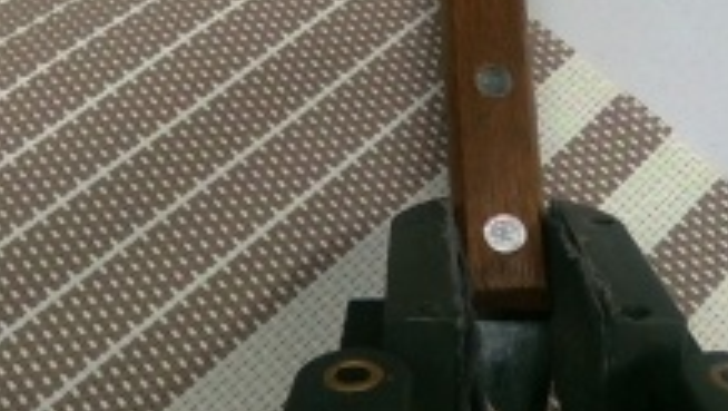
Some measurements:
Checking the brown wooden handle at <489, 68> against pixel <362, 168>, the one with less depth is the brown wooden handle at <489, 68>.
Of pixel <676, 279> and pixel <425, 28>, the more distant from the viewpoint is pixel <425, 28>.
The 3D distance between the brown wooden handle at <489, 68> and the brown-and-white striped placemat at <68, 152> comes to 0.072 m.
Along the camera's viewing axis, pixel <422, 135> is 0.126 m out.
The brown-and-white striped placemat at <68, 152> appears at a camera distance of 0.127 m.
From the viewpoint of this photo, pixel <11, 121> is 0.130 m away.
